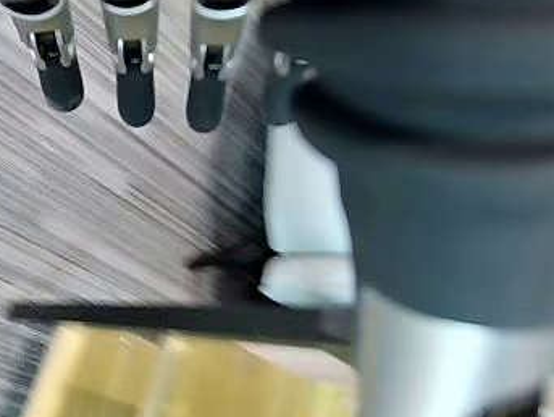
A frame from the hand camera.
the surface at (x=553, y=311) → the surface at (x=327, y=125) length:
4cm.
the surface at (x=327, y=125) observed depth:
7cm.
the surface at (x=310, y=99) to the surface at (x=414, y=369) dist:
5cm.
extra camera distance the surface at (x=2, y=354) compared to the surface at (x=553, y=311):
48cm.
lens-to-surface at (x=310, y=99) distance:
7cm.
